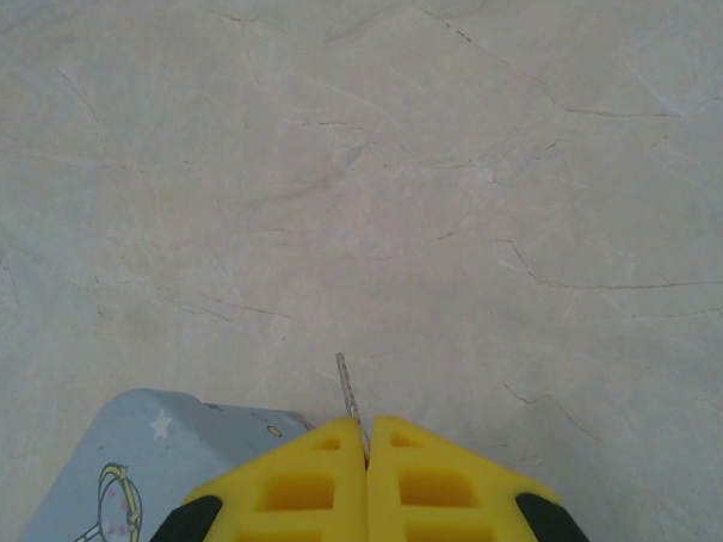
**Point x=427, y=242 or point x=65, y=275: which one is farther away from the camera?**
Point x=65, y=275

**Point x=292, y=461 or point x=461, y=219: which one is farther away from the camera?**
Point x=461, y=219

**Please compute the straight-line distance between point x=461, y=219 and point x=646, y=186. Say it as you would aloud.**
Sixty-three millimetres

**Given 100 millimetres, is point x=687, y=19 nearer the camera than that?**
No

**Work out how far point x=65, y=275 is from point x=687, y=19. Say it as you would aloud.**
Three hundred four millimetres

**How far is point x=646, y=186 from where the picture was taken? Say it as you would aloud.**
One hundred sixty millimetres

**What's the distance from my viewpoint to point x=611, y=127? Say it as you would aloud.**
One hundred seventy millimetres

